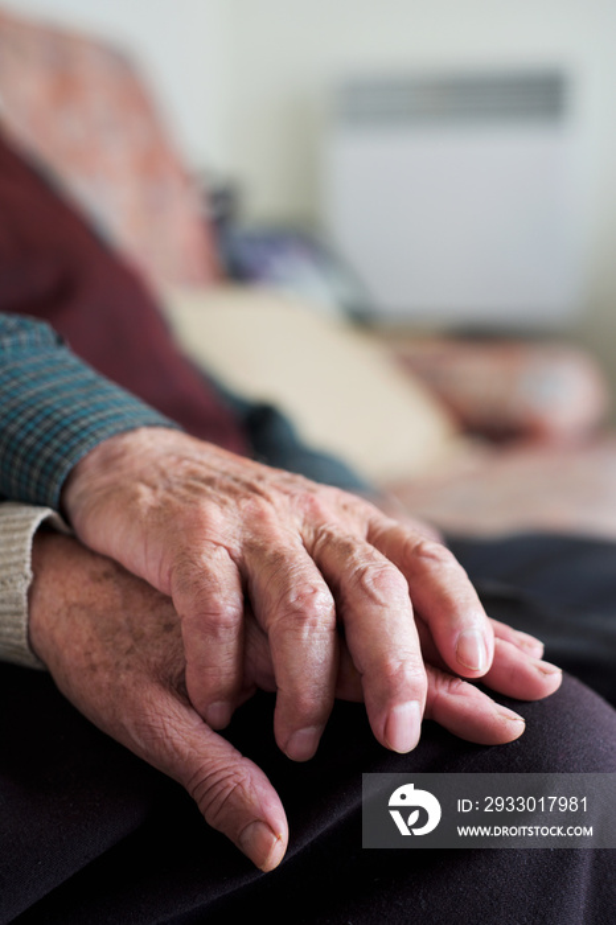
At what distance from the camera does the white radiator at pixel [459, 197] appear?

Depth: 235.7 cm.

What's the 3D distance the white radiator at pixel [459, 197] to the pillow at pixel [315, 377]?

They're about 110.6 cm apart.

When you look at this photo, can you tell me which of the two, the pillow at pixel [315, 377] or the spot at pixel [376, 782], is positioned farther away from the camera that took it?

It's the pillow at pixel [315, 377].

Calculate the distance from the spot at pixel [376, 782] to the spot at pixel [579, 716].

roughly 10.4 cm

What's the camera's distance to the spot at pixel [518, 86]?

I'd say 228.8 cm.

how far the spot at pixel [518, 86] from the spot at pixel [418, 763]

It's about 189.2 cm.

